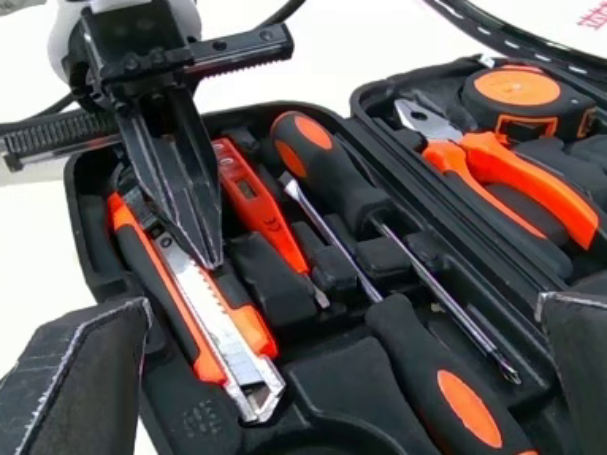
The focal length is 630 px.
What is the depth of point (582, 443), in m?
0.09
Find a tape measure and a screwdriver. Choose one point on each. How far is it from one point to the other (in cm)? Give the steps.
Tape measure: pixel (517, 103), depth ≈ 32.3 cm
Screwdriver: pixel (316, 159), depth ≈ 28.8 cm
Difference in the image plane ≈ 11.1 cm
Depth difference = 32.3 - 28.8 = 3.5 cm
Straight-line distance = √(difference in the image plane² + depth difference²) = √(11.1² + 3.5²) = 11.6 cm
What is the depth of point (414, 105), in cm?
33.5
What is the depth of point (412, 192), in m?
0.27
